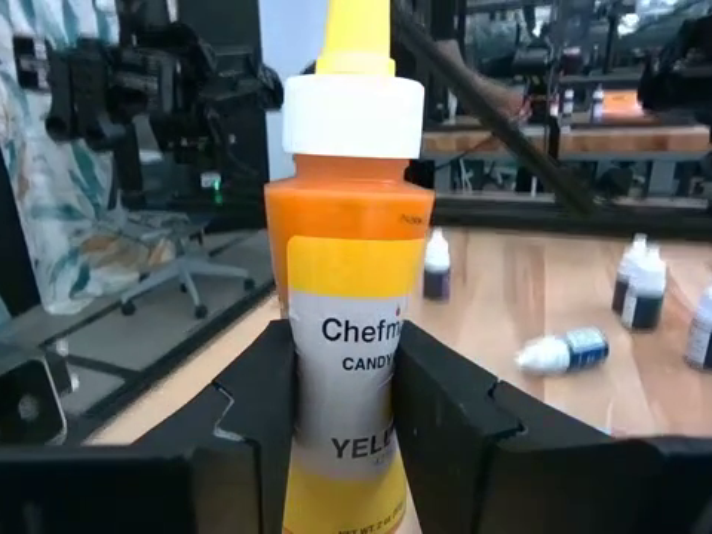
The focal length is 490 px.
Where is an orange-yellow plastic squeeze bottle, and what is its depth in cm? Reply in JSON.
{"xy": [346, 214], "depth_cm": 8.4}
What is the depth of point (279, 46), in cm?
339.8
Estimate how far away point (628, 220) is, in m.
0.442
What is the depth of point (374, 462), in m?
0.096
